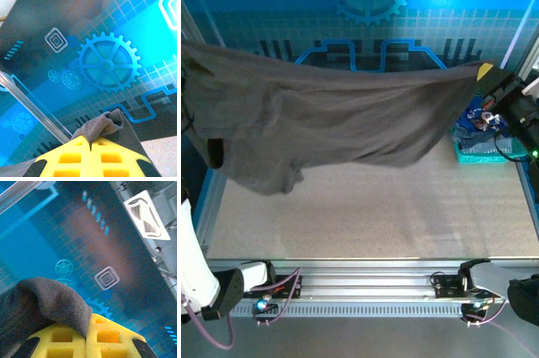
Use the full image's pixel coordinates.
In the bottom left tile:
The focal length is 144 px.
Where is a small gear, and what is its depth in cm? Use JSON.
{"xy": [63, 267], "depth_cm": 61.1}
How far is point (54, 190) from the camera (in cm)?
53.2
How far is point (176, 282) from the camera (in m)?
3.432
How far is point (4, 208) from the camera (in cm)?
52.2
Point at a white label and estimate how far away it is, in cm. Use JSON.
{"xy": [146, 215], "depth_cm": 242.7}
